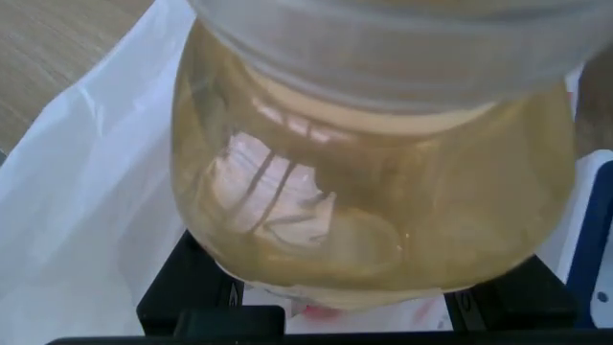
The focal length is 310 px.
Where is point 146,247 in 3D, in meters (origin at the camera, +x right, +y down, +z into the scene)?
(-0.108, 0.051, 0.210)

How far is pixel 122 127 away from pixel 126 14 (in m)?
0.145

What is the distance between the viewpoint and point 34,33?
318 mm

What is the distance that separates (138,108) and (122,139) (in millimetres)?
31

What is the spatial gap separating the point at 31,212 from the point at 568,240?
12.94 inches

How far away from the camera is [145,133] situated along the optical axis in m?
0.252

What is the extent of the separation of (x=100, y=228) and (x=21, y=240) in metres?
0.054

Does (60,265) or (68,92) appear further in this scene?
(68,92)

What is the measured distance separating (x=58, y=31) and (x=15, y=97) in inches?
3.35

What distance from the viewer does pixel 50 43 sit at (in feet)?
1.015

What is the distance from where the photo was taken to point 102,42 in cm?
30.4

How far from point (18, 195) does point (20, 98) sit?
0.104 meters

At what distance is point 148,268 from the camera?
203 mm

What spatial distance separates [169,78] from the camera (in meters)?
0.277

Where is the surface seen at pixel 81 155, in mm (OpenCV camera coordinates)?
(-178, -13, 247)

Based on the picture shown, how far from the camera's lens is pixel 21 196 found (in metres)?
0.233

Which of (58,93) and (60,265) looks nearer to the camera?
(60,265)

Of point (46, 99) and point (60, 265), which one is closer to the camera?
point (60, 265)

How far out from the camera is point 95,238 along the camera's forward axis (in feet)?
0.708

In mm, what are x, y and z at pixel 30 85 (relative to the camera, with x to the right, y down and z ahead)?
(-253, -79, 285)

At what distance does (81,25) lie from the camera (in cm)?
31.9
